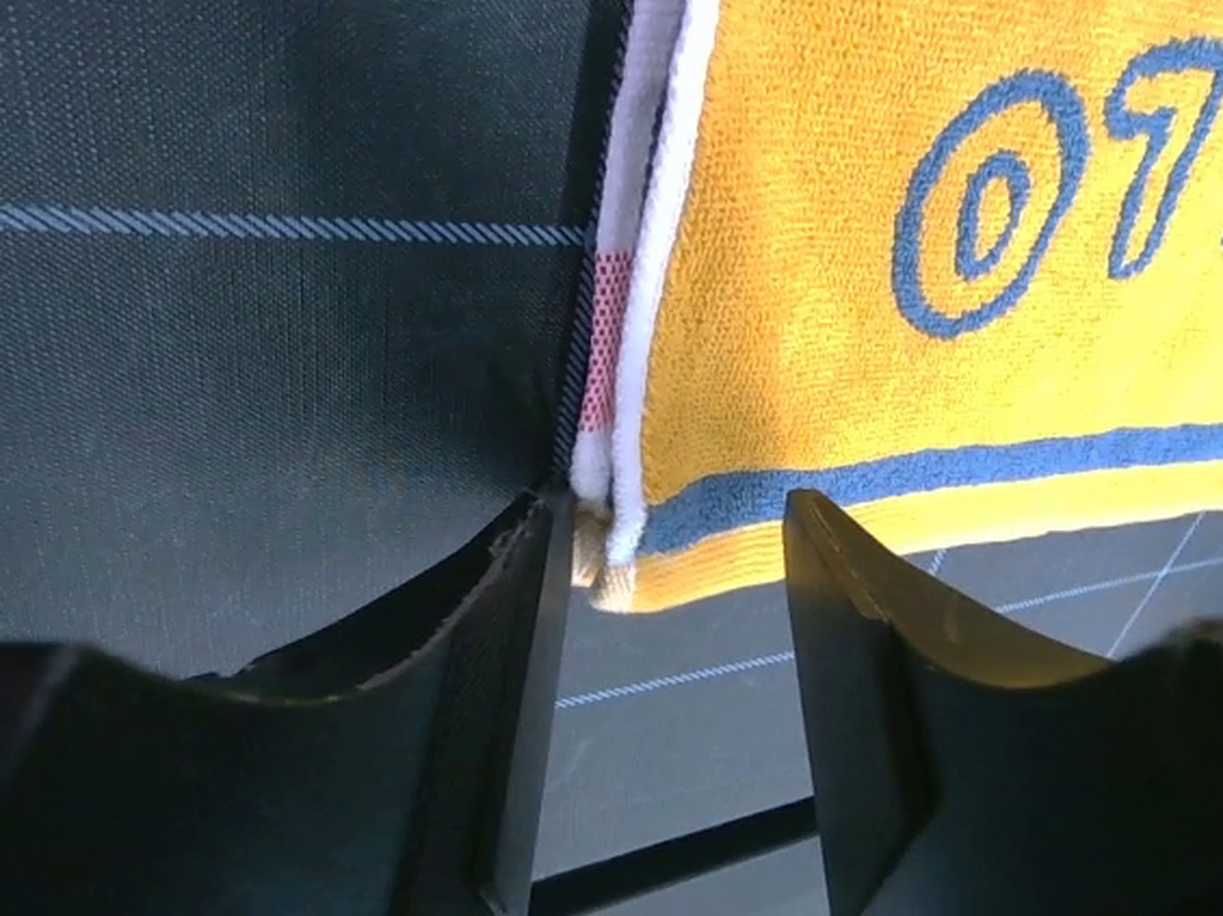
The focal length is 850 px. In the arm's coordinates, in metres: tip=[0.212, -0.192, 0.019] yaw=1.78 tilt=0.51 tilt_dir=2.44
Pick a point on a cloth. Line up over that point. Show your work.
Cloth: pixel (1018, 260)
Spot straight below the gripper: (675, 505)
Offset right in the picture ~ 0.068 m
Offset up in the picture ~ 0.035 m
Picture right, in the arm's axes = (cos(yaw), sin(yaw)) = (cos(1.78), sin(1.78)) = (-0.208, 0.978)
Picture up, in the arm's axes = (-sin(yaw), cos(yaw)) = (-0.978, -0.208)
Move = offset right * picture right + offset up * picture up = 0.068 * (-0.208, 0.978) + 0.035 * (-0.978, -0.208) = (-0.048, 0.059) m
Target = tip + move = (0.212, -0.192) + (-0.048, 0.059) = (0.164, -0.133) m
Distance to move = sqrt((-0.048)**2 + 0.059**2) = 0.076 m
Lined up before moving (within 0.02 m)? 0.076 >= 0.02, so no
